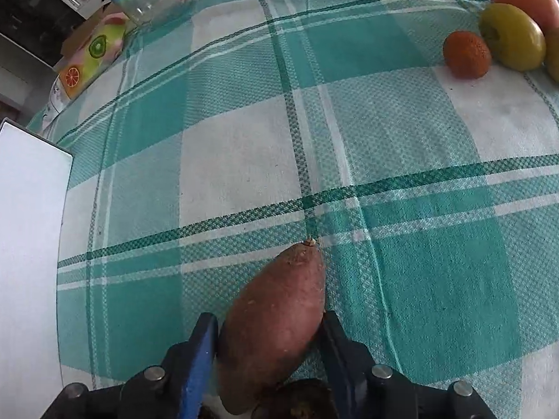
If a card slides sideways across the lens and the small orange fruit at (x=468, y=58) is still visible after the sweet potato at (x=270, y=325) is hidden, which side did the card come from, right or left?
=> Left.
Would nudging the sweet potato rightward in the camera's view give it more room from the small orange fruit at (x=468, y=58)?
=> No.
